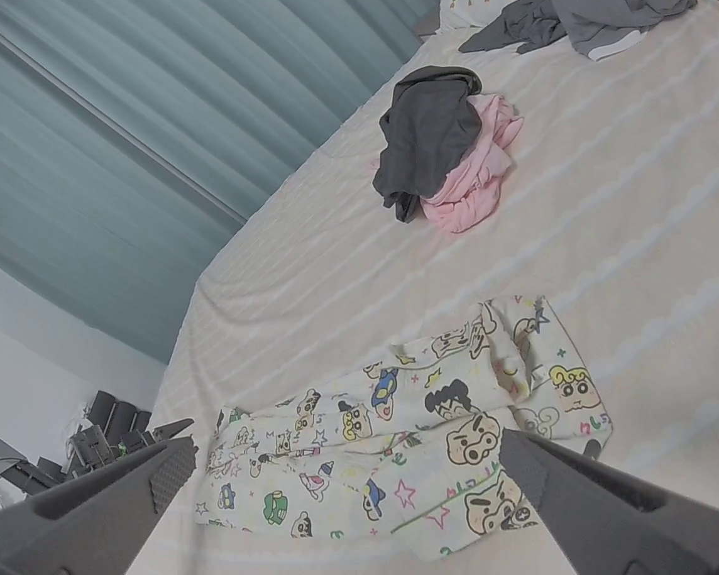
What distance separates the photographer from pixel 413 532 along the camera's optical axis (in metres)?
0.235

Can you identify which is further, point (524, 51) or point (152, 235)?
point (152, 235)

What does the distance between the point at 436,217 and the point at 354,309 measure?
188 millimetres

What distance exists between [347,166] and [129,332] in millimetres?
2345

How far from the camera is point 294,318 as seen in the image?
638mm

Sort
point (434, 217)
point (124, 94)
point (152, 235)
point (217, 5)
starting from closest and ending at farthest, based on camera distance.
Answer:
point (434, 217) → point (217, 5) → point (124, 94) → point (152, 235)

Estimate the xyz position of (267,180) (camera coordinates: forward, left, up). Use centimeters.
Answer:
(165.3, 49.4, 57.9)

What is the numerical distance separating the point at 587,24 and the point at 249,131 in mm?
1474

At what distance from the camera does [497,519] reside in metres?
0.193

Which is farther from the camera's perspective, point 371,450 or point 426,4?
point 426,4

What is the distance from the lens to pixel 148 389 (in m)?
2.259

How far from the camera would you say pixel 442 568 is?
22.4cm

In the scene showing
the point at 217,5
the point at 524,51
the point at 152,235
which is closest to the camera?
the point at 524,51

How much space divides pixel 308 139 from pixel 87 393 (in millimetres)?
2368

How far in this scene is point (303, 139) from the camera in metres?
1.542

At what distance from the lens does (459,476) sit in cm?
23.8

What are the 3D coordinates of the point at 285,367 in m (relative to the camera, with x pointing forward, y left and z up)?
(0.566, 0.132, -0.144)

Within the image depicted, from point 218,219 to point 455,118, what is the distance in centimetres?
164.0

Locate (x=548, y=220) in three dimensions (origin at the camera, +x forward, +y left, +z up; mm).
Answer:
(337, -216, 75)

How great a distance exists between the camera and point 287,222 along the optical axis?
3.362ft

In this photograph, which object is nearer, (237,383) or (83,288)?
(237,383)

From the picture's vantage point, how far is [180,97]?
4.243 ft

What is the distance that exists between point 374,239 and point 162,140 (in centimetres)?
148.9
